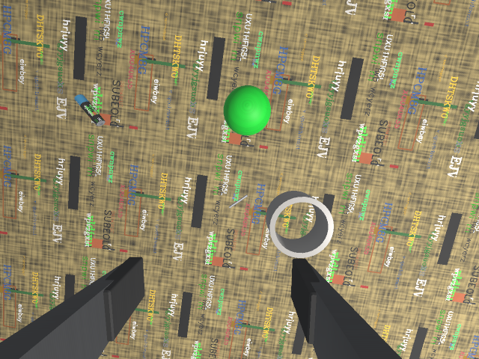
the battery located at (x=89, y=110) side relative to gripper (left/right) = left
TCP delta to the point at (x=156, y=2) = 11.6 centimeters to the left, then 28.2 centimeters up, then 23.8 centimeters forward
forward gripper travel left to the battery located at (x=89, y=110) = 22.6 centimeters
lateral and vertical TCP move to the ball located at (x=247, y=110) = 1.8 centimeters to the right, then 11.1 centimeters up
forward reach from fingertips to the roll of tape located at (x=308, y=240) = 21.7 centimeters
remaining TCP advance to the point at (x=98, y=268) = 24.0 centimeters
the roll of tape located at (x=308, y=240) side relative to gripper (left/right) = right
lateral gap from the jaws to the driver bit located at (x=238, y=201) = 0.6 centimeters to the right
